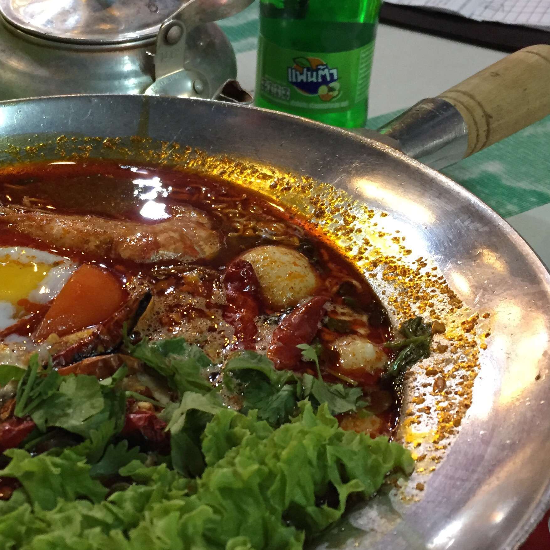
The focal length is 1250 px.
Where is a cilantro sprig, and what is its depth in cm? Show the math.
Position in the image: (286, 387)
Opposite edges: (224, 376), (367, 401)
Size in pixels = √((367 − 224)² + (401 − 376)²) = 145 px
True size ≈ 4.8 cm
Depth = focal length × true size / size in pixels = 1250 × 4.8 / 145 = 41.4 cm
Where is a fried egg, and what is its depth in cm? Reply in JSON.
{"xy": [9, 281], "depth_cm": 47.9}
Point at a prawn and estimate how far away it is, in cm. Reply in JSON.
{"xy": [99, 232], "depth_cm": 50.5}
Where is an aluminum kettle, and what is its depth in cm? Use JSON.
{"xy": [112, 12], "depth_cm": 54.6}
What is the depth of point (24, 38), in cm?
54.6
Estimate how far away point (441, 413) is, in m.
0.414
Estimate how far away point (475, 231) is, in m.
0.463
